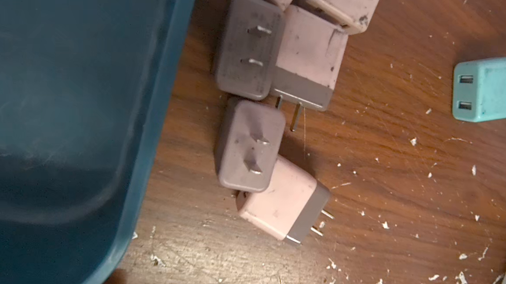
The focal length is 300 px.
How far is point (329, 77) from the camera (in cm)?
16.8
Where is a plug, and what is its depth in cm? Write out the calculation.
Location: (254, 123)
Edges: (237, 189), (258, 103)
Size in the image = √((258 − 237)² + (189 − 103)²) = 89 px
True size ≈ 4.1 cm
Depth = focal length × true size / size in the image = 300 × 4.1 / 89 = 13.8 cm
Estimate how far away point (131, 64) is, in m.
0.159
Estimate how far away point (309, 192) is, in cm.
17.9
